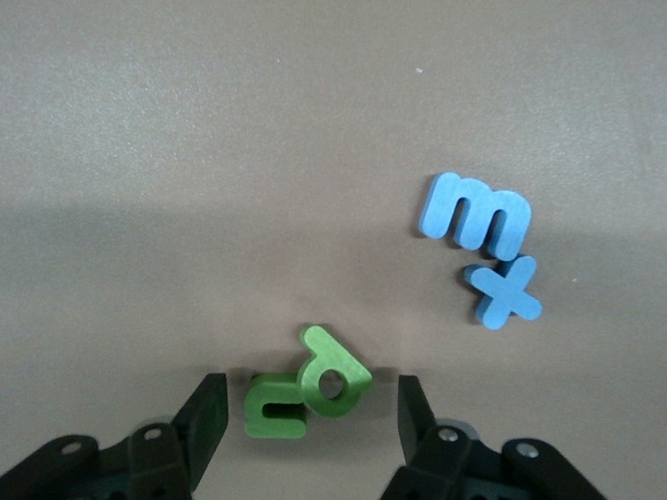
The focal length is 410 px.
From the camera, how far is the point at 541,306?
14.7 cm

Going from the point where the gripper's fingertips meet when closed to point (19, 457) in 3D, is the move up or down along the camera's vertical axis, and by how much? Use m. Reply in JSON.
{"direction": "down", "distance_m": 0.020}

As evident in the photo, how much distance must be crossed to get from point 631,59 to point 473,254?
0.09 meters

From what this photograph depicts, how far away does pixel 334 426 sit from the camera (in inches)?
6.36

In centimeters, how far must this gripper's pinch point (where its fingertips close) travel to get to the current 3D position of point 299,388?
2.1

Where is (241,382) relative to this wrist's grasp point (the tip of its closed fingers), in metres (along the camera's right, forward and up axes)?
(-0.027, -0.006, 0.012)

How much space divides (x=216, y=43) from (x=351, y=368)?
0.13 meters

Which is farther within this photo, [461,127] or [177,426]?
[461,127]

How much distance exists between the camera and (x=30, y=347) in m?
0.16

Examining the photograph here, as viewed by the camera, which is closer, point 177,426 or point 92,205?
point 177,426

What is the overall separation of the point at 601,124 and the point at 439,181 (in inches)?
2.54

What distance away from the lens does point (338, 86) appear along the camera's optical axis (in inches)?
5.64

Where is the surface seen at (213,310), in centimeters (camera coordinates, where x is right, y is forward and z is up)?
(-4.7, 15.5, -2.2)

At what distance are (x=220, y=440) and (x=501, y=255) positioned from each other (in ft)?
0.40

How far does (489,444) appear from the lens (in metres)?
0.16

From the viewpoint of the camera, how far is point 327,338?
14.7cm

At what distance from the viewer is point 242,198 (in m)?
0.15

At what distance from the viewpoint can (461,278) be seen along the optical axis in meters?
0.15

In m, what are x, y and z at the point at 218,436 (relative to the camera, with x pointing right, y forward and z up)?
(-0.043, 0.146, -0.067)

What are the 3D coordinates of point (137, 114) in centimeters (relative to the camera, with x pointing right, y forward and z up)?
(-7.2, 14.4, 5.1)

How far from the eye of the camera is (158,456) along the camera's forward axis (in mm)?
101

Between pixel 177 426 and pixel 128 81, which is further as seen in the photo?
pixel 128 81

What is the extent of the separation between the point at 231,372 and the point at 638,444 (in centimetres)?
16.6

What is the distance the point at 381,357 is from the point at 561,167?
0.10m

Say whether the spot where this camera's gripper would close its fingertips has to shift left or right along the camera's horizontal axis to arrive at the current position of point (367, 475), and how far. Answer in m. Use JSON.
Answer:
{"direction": "right", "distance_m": 0.023}
